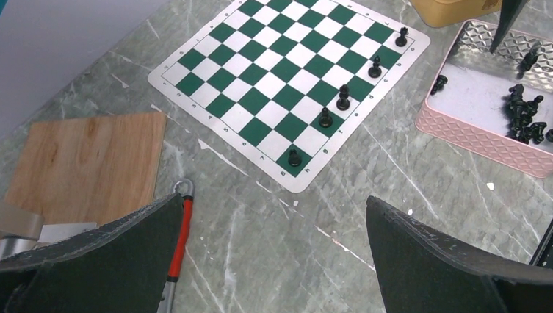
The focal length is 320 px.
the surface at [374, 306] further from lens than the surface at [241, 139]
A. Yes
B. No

B. No

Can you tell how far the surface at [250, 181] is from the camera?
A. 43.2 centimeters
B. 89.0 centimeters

A. 43.2 centimeters

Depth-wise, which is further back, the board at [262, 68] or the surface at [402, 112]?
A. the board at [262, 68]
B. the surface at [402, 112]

A. the board at [262, 68]

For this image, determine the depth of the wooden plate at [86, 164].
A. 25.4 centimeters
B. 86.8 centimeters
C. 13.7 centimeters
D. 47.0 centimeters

D. 47.0 centimeters

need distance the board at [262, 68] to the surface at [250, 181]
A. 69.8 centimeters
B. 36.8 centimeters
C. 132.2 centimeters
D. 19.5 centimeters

D. 19.5 centimeters

